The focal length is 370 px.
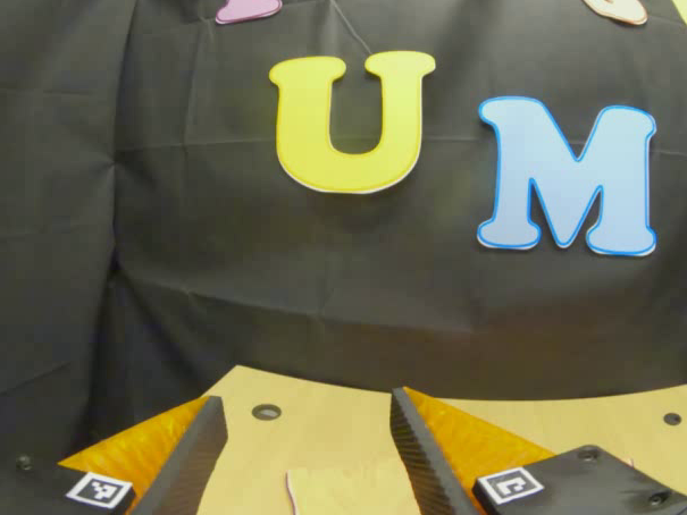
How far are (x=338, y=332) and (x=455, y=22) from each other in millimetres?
789

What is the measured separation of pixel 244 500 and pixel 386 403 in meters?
0.390

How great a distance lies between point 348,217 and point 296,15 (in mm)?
549

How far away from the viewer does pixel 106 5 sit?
613 millimetres

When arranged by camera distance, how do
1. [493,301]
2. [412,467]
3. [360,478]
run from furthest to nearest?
[493,301] → [360,478] → [412,467]

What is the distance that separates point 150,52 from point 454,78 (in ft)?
2.625

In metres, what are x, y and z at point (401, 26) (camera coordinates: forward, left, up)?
(0.606, -0.134, 0.540)

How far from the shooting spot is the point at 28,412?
1.886 feet

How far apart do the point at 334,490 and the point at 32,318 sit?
788 millimetres

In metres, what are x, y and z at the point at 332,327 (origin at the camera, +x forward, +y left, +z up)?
(0.763, 0.023, -0.170)

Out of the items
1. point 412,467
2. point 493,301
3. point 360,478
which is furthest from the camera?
point 493,301

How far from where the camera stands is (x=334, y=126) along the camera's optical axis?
69.6 cm

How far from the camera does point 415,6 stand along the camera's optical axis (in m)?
0.584

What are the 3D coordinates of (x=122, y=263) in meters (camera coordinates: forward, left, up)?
(0.874, 0.611, -0.028)

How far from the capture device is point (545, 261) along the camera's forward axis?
0.622 metres

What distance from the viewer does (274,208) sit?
0.747 meters

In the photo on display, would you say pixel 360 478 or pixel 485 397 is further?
pixel 485 397

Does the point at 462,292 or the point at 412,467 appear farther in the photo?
the point at 462,292

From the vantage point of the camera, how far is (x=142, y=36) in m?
0.734

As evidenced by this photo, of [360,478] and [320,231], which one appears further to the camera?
[320,231]

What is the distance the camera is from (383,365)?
755mm

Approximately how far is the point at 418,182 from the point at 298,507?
67.4 centimetres

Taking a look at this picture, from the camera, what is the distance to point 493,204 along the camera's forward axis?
0.635 metres
